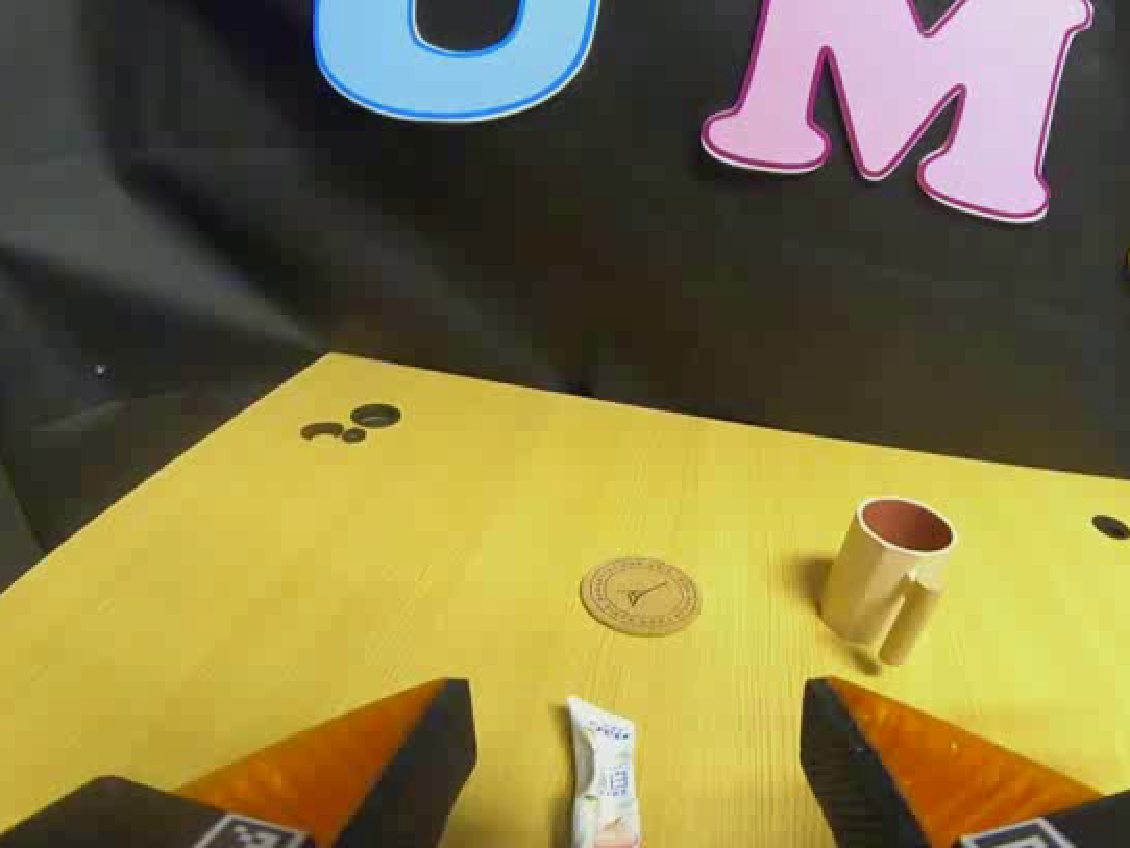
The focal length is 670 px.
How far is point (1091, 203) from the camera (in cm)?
56.3
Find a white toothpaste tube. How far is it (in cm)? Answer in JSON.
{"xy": [605, 809], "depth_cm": 28.0}
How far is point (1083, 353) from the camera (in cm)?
65.8
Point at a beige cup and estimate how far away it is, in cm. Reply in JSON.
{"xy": [889, 574], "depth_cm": 43.3}
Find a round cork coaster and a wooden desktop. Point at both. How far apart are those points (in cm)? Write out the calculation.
Round cork coaster: at (641, 594), depth ≈ 48.5 cm
Wooden desktop: at (313, 590), depth ≈ 42.0 cm
Gap across the image ≈ 23.6 cm
Depth gap = 48.5 − 42.0 = 6.5 cm
Total distance = √(gap across the image² + depth gap²) = √(23.6² + 6.5²) = 24.5 cm
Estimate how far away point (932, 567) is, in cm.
41.8
